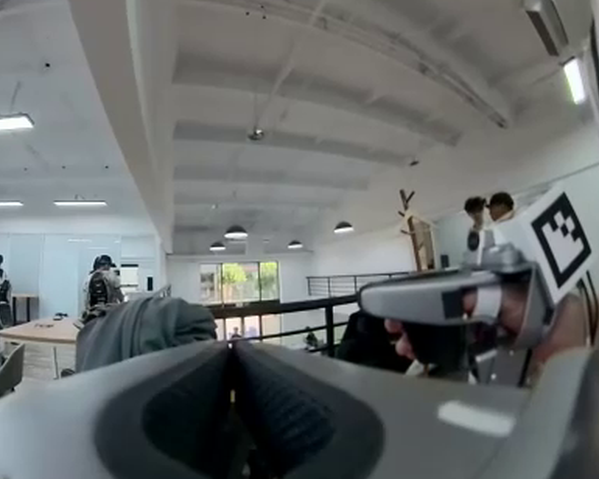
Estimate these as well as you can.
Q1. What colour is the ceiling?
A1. White or pale grey

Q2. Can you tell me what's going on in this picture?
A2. It's a wide-angle view from a gripper in a bright indoor space, with another hand-held device bearing a black-and-white marker on the right, grey-green fabric on the left and several people in the background.

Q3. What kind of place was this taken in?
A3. It looks like an upper level of a large indoor workspace with a high ceiling and a railing.

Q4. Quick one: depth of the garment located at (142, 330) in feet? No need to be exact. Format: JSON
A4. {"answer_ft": 1}

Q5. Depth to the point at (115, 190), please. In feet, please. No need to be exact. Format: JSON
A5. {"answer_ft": 15}

